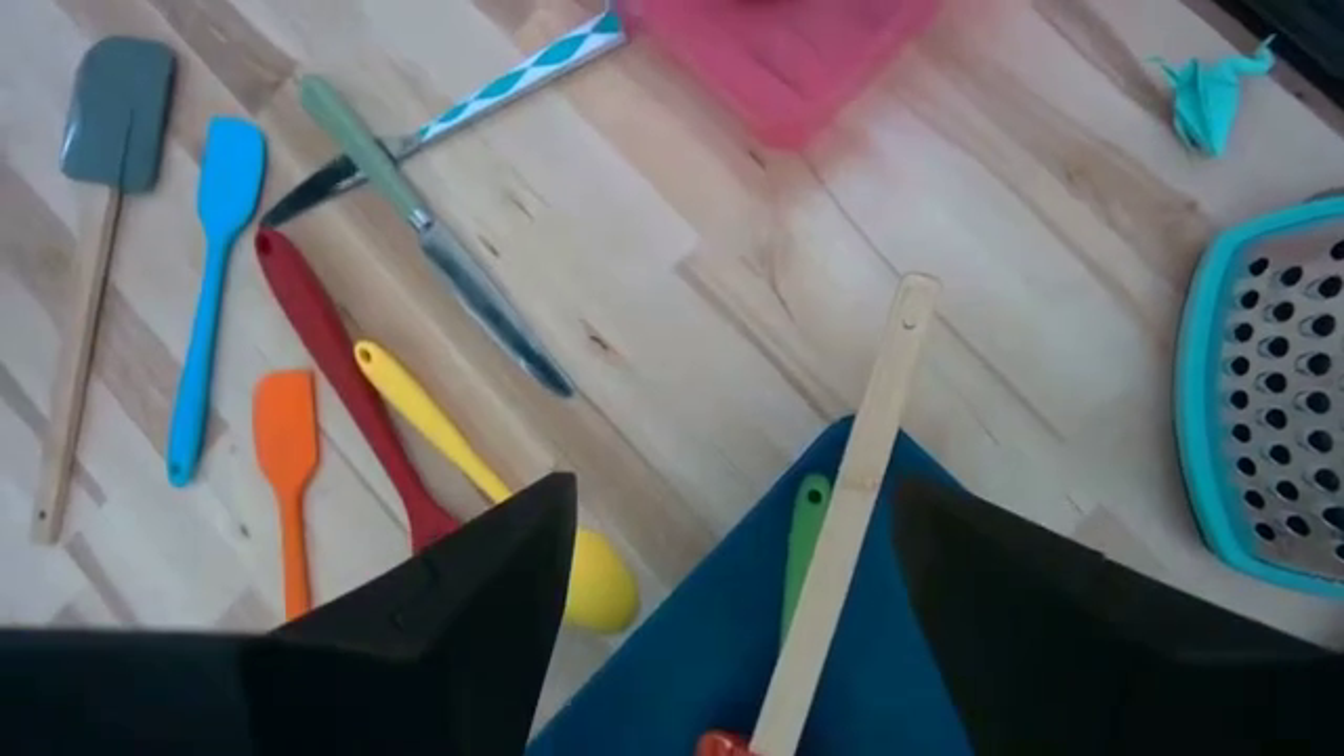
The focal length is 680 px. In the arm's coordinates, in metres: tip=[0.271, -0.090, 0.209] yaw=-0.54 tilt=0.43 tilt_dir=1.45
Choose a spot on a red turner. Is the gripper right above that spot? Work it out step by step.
Red turner: pixel (297, 286)
Going straight down, the gripper lands at: (778, 434)
Gap right in the image ≈ -0.253 m
Gap up in the image ≈ 0.077 m
Image right, in the arm's axes = (cos(yaw), sin(yaw)) = (cos(-0.54), sin(-0.54)) = (0.858, -0.514)
Image up, in the arm's axes = (-sin(yaw), cos(yaw)) = (0.514, 0.858)
Move = gap right · image right + gap up · image up = -0.253 · (0.858, -0.514) + 0.077 · (0.514, 0.858) = (-0.177, 0.196) m
Goal = tip + move = (0.271, -0.090) + (-0.177, 0.196) = (0.094, 0.106) m
Distance to move = √((-0.177)² + 0.196²) = 0.264 m
Lined up (within 0.02 m)? 0.264 ≥ 0.02, so no
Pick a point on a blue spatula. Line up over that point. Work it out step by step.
Blue spatula: pixel (236, 143)
Going straight down, the gripper lands at: (778, 434)
Gap right in the image ≈ -0.298 m
Gap up in the image ≈ 0.159 m
Image right, in the arm's axes = (cos(yaw), sin(yaw)) = (cos(-0.54), sin(-0.54)) = (0.858, -0.514)
Image up, in the arm's axes = (-sin(yaw), cos(yaw)) = (0.514, 0.858)
Move = gap right · image right + gap up · image up = -0.298 · (0.858, -0.514) + 0.159 · (0.514, 0.858) = (-0.174, 0.290) m
Goal = tip + move = (0.271, -0.090) + (-0.174, 0.290) = (0.097, 0.200) m
Distance to move = √((-0.174)² + 0.290²) = 0.338 m
Lined up already (within 0.02 m)? 0.338 ≥ 0.02, so no
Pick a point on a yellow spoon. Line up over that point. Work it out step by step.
Yellow spoon: pixel (603, 595)
Going straight down, the gripper lands at: (778, 434)
Gap right in the image ≈ -0.086 m
Gap up in the image ≈ -0.081 m
Image right, in the arm's axes = (cos(yaw), sin(yaw)) = (cos(-0.54), sin(-0.54)) = (0.858, -0.514)
Image up, in the arm's axes = (-sin(yaw), cos(yaw)) = (0.514, 0.858)
Move = gap right · image right + gap up · image up = -0.086 · (0.858, -0.514) + (-0.081) · (0.514, 0.858) = (-0.115, -0.025) m
Goal = tip + move = (0.271, -0.090) + (-0.115, -0.025) = (0.156, -0.115) m
Distance to move = √((-0.115)² + (-0.025)²) = 0.118 m
Lined up already (within 0.02 m)? 0.118 ≥ 0.02, so no
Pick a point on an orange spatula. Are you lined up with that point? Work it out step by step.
Orange spatula: pixel (282, 400)
Going straight down, the gripper lands at: (778, 434)
Gap right in the image ≈ -0.270 m
Gap up in the image ≈ 0.015 m
Image right, in the arm's axes = (cos(yaw), sin(yaw)) = (cos(-0.54), sin(-0.54)) = (0.858, -0.514)
Image up, in the arm's axes = (-sin(yaw), cos(yaw)) = (0.514, 0.858)
Move = gap right · image right + gap up · image up = -0.270 · (0.858, -0.514) + 0.015 · (0.514, 0.858) = (-0.224, 0.152) m
Goal = tip + move = (0.271, -0.090) + (-0.224, 0.152) = (0.047, 0.062) m
Distance to move = √((-0.224)² + 0.152²) = 0.271 m
Lined up (within 0.02 m)? 0.271 ≥ 0.02, so no
